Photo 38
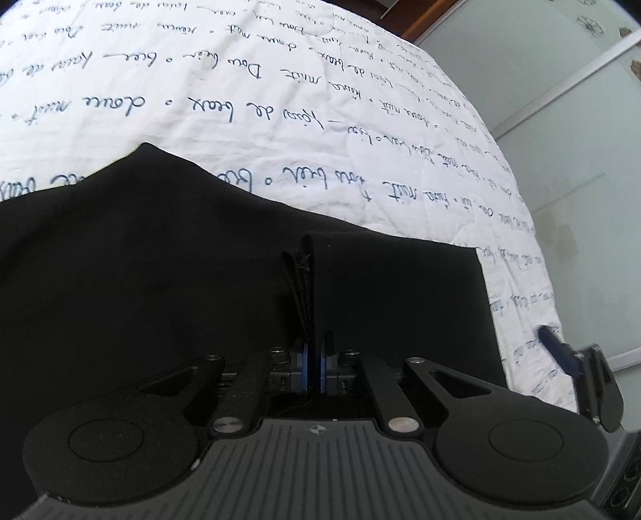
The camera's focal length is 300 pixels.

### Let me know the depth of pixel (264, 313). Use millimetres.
155

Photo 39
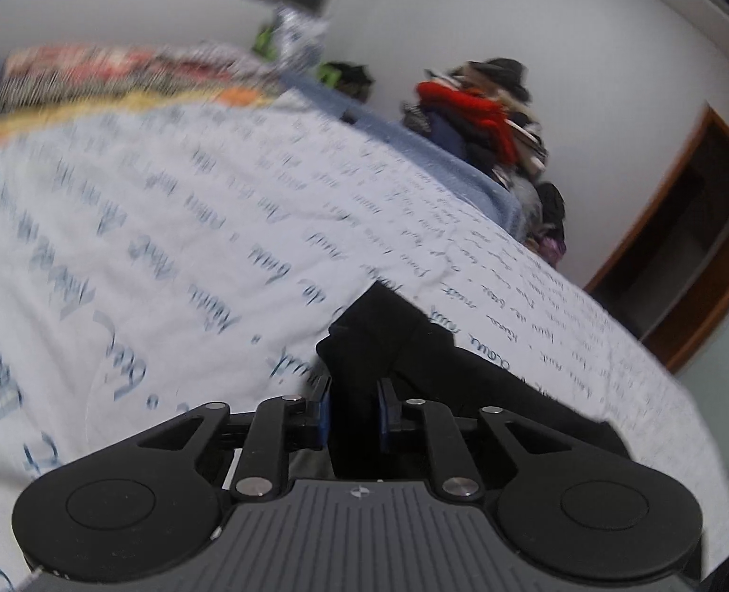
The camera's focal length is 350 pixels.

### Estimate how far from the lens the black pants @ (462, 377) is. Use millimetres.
219

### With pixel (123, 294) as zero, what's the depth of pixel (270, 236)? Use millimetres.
113

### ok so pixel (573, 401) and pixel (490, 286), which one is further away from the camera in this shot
pixel (490, 286)

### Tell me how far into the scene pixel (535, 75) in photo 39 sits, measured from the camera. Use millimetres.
1909

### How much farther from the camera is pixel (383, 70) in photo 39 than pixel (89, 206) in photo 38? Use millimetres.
2327

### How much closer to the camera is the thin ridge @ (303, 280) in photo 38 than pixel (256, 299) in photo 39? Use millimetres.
74

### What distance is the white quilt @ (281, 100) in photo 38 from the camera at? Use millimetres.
223

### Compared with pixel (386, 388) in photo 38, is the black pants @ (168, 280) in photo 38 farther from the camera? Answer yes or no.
yes

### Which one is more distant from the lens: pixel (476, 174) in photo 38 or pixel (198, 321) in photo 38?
pixel (476, 174) in photo 38

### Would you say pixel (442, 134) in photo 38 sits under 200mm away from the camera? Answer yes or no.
no

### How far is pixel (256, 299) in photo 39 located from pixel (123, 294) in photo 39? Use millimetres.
89

